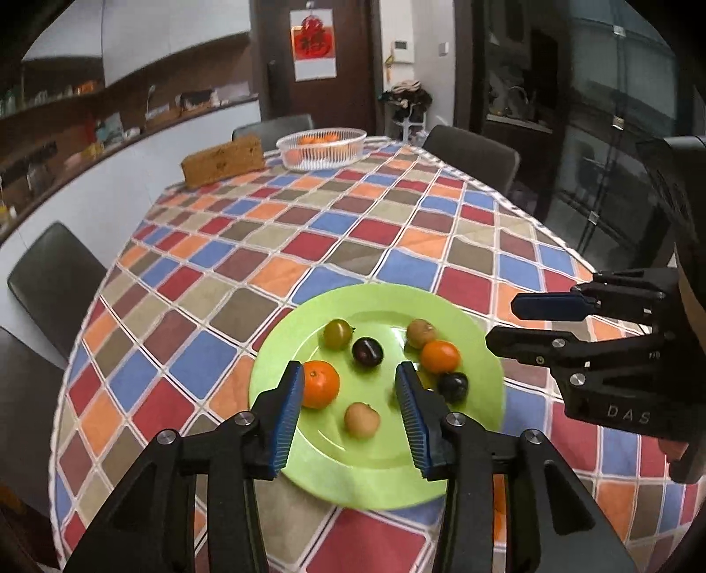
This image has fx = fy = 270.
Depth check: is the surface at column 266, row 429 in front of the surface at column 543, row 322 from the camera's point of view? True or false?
true
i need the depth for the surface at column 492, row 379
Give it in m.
0.207
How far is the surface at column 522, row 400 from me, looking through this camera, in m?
0.206
